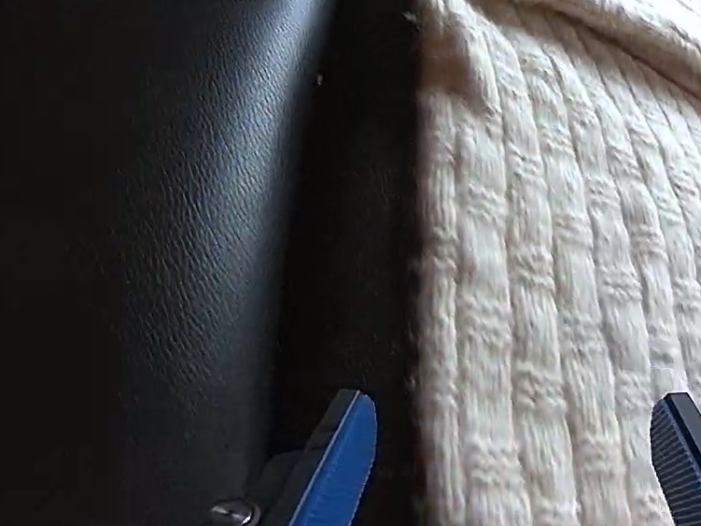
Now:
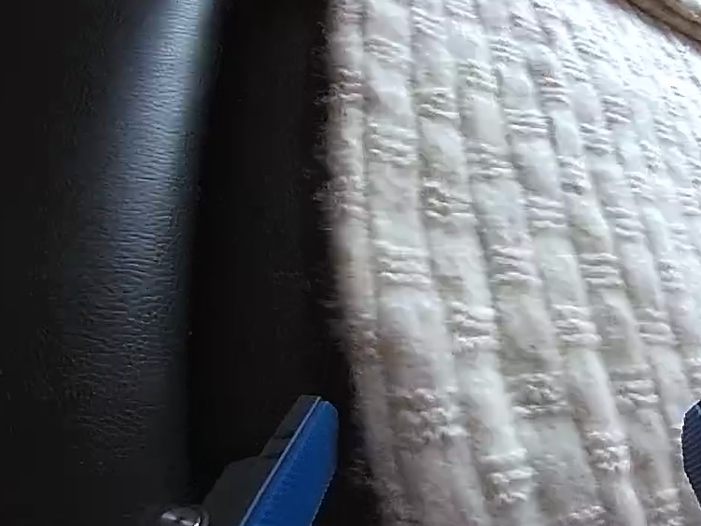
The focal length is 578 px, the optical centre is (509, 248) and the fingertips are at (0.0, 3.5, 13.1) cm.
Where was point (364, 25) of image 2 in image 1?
[459, 171]
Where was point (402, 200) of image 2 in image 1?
[494, 388]
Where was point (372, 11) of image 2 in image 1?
[468, 152]
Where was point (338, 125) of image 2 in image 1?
[430, 298]
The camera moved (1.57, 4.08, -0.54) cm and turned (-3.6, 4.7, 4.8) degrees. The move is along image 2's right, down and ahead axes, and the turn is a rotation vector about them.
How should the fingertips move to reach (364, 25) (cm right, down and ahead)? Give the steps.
Same point in image 1: (459, 171)
Lens distortion: too large to triangulate
Depth by eye ≈ 17.7 cm
Right of the camera ≈ -4.8 cm
Down from the camera ≈ -7.4 cm
From the fingertips = (right, down, depth) - fingertips = (-4.8, -7.4, 17.7) - (0.0, 3.5, 13.1) = (-4.8, -10.9, 4.6) cm
If I closed now, would that point be between the fingertips? no
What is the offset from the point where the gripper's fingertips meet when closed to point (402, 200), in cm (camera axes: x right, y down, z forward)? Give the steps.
Same point in image 1: (494, 388)
Lens distortion: small
Corrected for the turn = (494, 388) rotated by (3.6, -4.7, -4.8) degrees = (457, 353)
Disparity in y = 353 - 200 = 153 px
Pixels from centre = 353 - 248 = 105 px
Depth = (focal length × move down - pixels from centre × move ahead) / disparity = (578 × 4.08 - 105 × (-0.54)) / 153 = (2358.24 - (-56.7)) / 153 = 2414.94 / 153 = 15.8 cm
Right of the camera = (x - centre x) × depth / focal length = (402 - 509) × 15.8 / 578 = -2.9 cm
Down from the camera = (y - centre y) × depth / focal length = (200 - 248) × 15.8 / 578 = -1.3 cm
From the fingertips = (right, down, depth) - fingertips = (-2.9, -1.3, 15.8) - (0.0, 3.5, 13.1) = (-2.9, -4.8, 2.7) cm
If I closed now, would that point be between the fingertips? no
